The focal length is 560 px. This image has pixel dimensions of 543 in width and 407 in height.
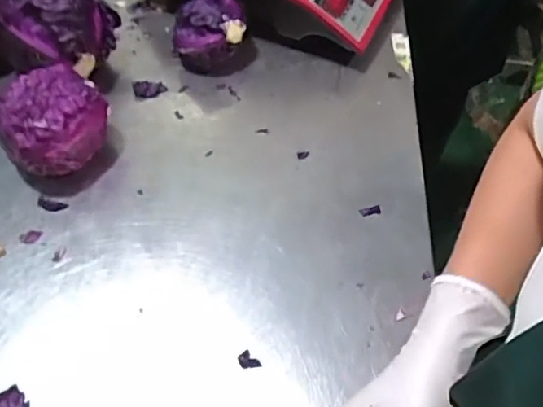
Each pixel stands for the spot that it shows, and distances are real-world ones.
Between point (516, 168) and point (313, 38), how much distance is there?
33.8 centimetres

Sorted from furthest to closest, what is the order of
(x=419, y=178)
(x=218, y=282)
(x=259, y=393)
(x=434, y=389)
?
(x=419, y=178)
(x=218, y=282)
(x=259, y=393)
(x=434, y=389)

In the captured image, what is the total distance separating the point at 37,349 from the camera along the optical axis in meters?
0.463

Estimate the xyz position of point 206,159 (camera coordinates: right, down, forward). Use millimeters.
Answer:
(-68, -46, 582)

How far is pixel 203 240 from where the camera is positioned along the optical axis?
0.525 metres

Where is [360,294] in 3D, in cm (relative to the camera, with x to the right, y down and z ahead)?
(8.0, 8.2, 49.8)

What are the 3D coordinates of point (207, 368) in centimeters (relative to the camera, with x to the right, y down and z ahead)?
(-5.2, 13.4, 45.6)

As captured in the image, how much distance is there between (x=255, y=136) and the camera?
1.964 feet

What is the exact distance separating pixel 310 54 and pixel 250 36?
0.078 m

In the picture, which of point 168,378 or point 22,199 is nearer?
point 168,378

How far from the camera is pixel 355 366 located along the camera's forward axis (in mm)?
464

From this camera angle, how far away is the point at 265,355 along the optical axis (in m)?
0.464

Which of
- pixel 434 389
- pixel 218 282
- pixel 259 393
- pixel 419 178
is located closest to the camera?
pixel 434 389

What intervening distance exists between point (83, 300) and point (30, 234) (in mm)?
86

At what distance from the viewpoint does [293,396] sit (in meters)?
0.448

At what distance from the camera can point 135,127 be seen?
59.8 centimetres

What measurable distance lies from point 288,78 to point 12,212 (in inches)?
13.15

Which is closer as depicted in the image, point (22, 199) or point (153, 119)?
point (22, 199)

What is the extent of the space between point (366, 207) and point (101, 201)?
26.0cm

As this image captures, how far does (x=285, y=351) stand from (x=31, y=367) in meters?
0.205

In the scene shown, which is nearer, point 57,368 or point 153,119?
point 57,368

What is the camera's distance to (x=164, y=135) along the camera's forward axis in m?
0.591

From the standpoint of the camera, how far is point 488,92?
5.530 feet
